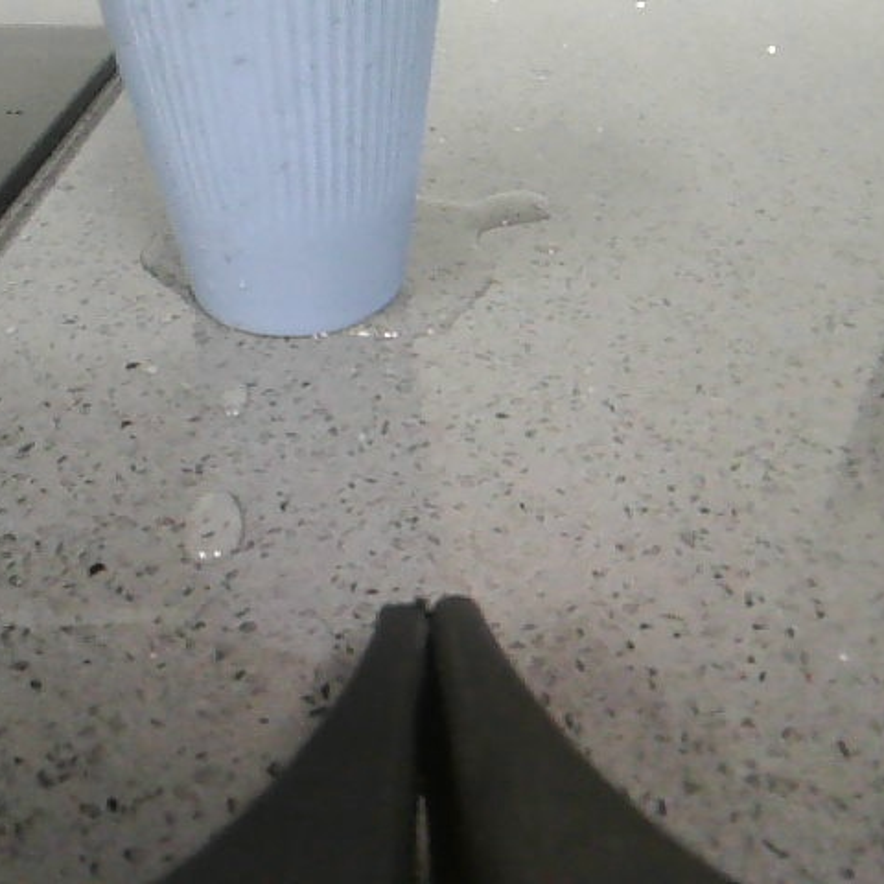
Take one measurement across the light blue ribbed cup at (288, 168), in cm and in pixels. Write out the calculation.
Real span ≈ 6.3 cm
Opposite edges: (151, 168), (420, 168)
Span in the image = 420 − 151 = 269 px
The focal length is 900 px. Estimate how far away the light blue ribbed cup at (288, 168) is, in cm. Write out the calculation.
Depth = focal length × real span / span in the image = 900 × 6.3 / 269 = 21.1 cm
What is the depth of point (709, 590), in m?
0.175
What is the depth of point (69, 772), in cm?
14.0
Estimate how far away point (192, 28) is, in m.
0.174
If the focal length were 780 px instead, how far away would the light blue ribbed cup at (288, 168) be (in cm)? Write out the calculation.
Depth = focal length × real span / span in the image = 780 × 6.3 / 269 = 18.3 cm
